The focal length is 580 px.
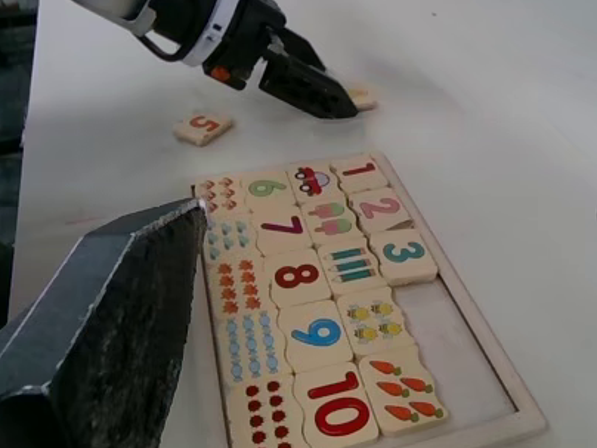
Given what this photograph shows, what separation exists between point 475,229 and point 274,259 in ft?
0.367

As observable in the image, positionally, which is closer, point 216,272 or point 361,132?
point 216,272

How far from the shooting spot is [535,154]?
0.364m

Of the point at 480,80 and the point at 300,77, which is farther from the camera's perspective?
the point at 480,80

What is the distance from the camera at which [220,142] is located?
0.387m

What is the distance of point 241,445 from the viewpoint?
0.222 meters

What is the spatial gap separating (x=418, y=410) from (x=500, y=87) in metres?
0.296

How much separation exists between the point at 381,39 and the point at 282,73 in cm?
17.1

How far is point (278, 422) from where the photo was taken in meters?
0.227

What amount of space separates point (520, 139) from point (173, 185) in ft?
0.757

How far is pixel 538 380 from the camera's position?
238 mm

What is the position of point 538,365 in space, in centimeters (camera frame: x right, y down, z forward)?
(10.4, 6.1, 24.4)

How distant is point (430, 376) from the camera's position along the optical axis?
23.9 cm

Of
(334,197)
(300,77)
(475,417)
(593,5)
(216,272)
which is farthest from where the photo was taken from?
(593,5)

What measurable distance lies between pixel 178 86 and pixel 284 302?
243 millimetres

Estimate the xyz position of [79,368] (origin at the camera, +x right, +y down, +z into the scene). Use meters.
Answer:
(-0.023, 0.015, 0.062)

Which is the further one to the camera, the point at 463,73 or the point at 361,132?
the point at 463,73

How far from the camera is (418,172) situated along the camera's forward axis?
353 millimetres

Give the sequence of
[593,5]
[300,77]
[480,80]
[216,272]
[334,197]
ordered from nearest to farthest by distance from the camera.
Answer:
[216,272]
[334,197]
[300,77]
[480,80]
[593,5]

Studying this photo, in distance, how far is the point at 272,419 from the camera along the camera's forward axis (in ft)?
0.749

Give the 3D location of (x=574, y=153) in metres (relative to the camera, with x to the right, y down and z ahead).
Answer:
(0.183, -0.047, 0.364)

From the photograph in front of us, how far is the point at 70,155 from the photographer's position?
381mm

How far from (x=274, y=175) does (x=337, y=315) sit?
0.377ft
